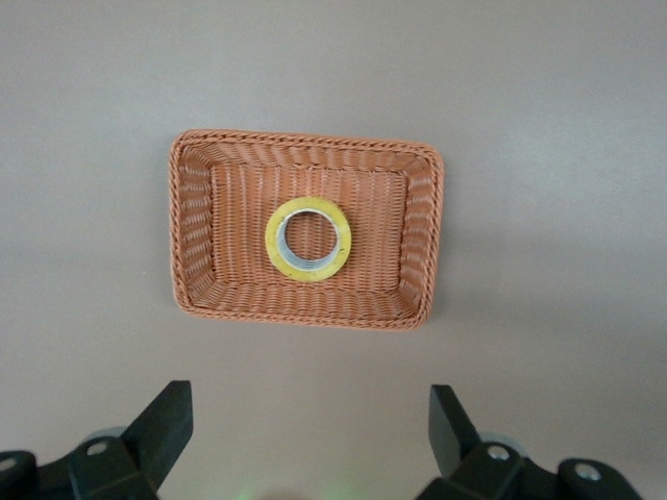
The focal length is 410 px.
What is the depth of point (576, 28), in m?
0.53
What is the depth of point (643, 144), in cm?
55.2
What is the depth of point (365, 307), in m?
0.57
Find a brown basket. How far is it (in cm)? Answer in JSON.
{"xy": [230, 176], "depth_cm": 56.5}
